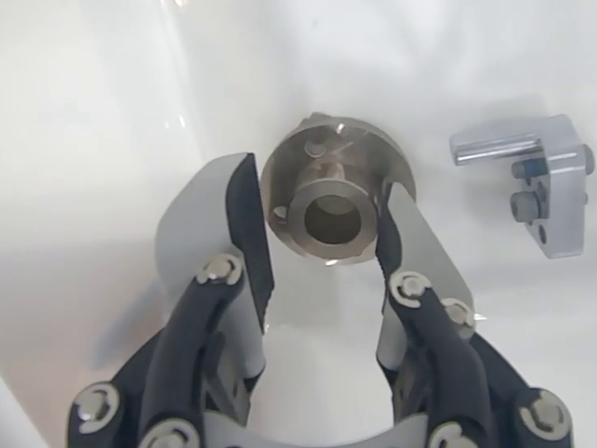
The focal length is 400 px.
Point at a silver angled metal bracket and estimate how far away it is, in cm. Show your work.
Position in the image: (544, 192)
Edge pixels: (509, 201), (577, 134)
Span in pixels = √((577 - 509)² + (201 - 134)²) = 95 px
Real span ≈ 2.7 cm
Depth = focal length × real span / span in pixels = 400 × 2.7 / 95 = 11.4 cm
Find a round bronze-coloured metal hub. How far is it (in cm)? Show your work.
Position in the image: (335, 192)
Edge pixels: (292, 250), (374, 126)
Span in pixels = √((374 - 292)² + (250 - 126)²) = 149 px
Real span ≈ 4.7 cm
Depth = focal length × real span / span in pixels = 400 × 4.7 / 149 = 12.6 cm
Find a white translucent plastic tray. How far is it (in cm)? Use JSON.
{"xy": [20, 83], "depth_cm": 8.1}
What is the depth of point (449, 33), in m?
0.12
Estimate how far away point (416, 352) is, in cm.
7.9
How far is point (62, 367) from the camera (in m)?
0.09
